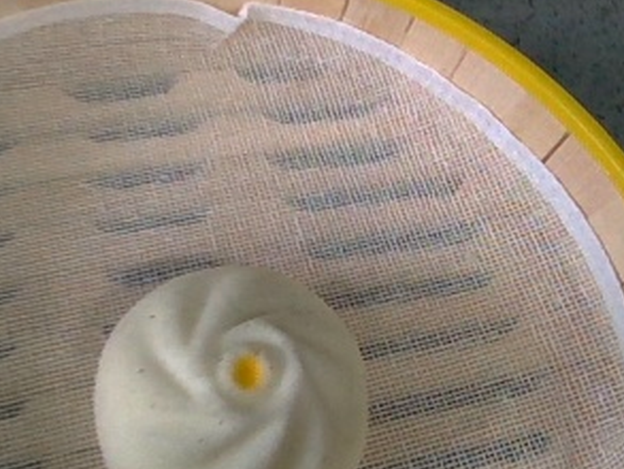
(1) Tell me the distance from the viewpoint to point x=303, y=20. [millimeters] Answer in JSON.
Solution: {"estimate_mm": 226}
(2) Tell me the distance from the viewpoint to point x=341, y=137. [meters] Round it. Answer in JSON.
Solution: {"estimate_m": 0.23}
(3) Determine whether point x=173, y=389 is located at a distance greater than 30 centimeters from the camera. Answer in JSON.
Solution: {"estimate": false}
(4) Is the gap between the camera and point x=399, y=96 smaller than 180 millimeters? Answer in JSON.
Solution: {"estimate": false}
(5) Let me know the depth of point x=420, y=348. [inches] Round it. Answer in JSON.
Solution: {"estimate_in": 8}
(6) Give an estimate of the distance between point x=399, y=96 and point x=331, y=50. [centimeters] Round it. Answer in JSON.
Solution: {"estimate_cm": 2}
